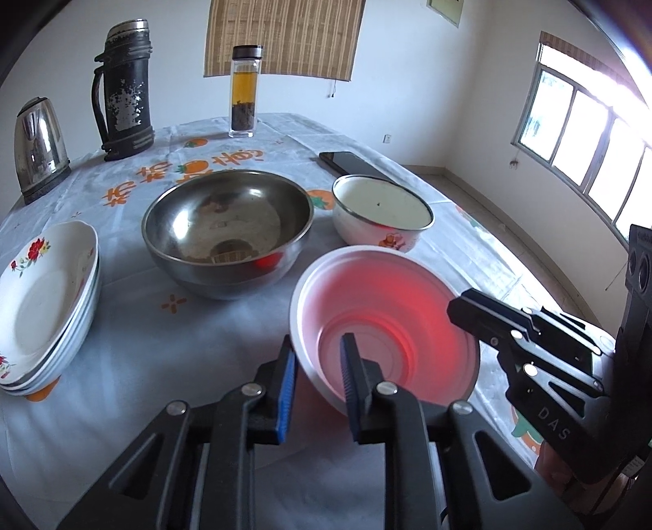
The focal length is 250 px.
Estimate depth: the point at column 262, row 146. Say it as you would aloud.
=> Seventeen inches.
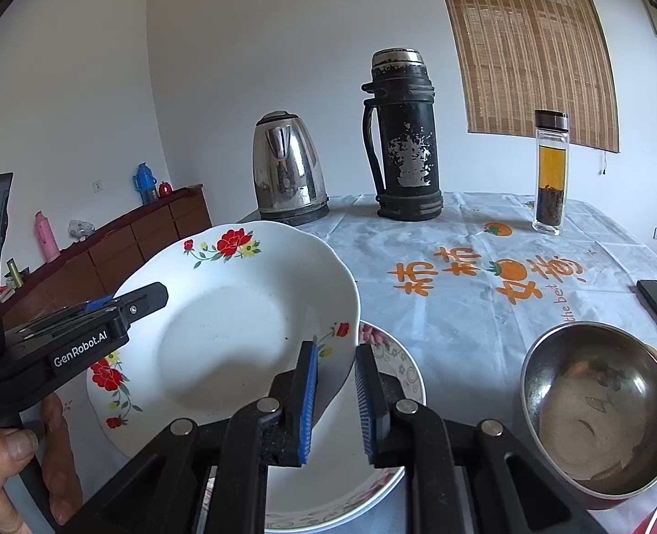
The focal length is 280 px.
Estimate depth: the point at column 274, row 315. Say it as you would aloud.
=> Seven inches.
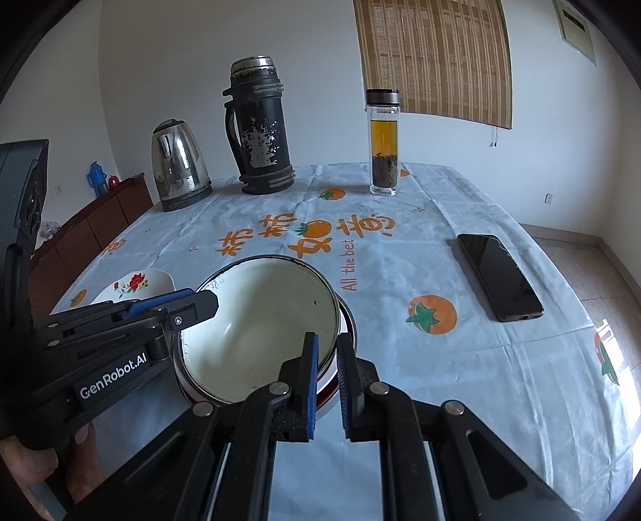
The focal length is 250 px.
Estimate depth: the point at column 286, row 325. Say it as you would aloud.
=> Seven inches.
